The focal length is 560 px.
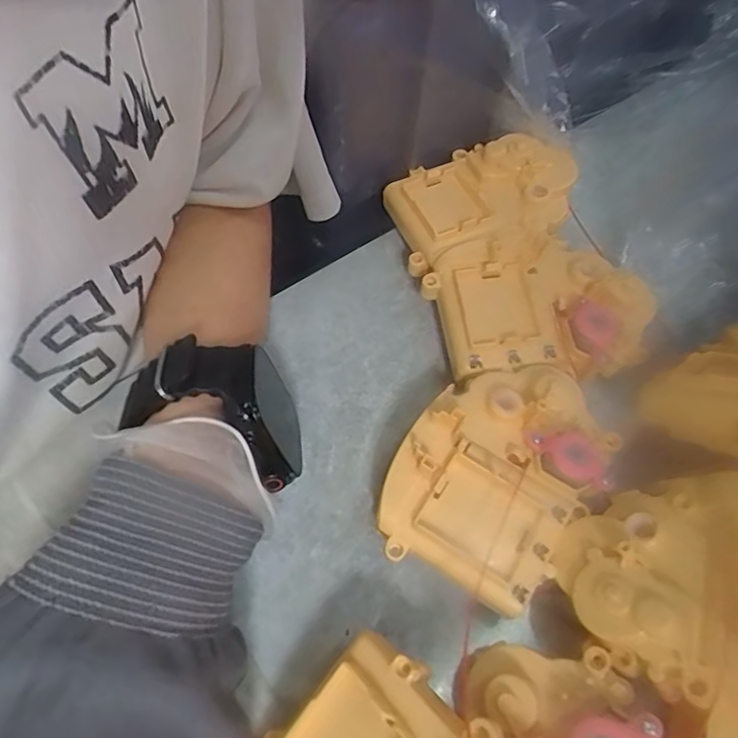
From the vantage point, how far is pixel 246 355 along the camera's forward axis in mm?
195

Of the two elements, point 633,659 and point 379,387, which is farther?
point 379,387

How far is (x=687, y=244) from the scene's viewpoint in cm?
28.6

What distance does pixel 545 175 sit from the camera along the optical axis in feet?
0.97

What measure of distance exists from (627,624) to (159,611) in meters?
0.15

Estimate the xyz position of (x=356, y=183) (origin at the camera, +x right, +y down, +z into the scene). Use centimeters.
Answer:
(-0.7, -10.1, 30.2)

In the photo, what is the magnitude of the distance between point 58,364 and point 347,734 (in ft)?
0.54

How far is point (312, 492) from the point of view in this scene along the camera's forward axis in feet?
0.79

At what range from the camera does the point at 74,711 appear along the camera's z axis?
0.13 metres

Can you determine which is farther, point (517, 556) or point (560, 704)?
point (517, 556)

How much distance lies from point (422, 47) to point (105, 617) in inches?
9.65

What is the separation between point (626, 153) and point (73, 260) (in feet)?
1.22

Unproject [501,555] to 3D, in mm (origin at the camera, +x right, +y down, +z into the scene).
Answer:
(48, 67, 201)

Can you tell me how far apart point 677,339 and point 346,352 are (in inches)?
6.55

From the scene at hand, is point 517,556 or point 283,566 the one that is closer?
point 517,556

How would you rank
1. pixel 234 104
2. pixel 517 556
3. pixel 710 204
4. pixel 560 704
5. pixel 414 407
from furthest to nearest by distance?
pixel 710 204 → pixel 414 407 → pixel 234 104 → pixel 517 556 → pixel 560 704

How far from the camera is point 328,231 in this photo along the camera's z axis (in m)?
0.34

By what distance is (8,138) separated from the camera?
15.3cm

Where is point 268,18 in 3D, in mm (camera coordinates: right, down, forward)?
(-36, -126, 199)

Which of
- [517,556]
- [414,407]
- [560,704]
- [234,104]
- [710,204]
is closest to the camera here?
[560,704]

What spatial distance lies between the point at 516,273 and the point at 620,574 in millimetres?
135

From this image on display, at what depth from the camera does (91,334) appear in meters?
0.22

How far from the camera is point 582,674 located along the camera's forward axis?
0.18m
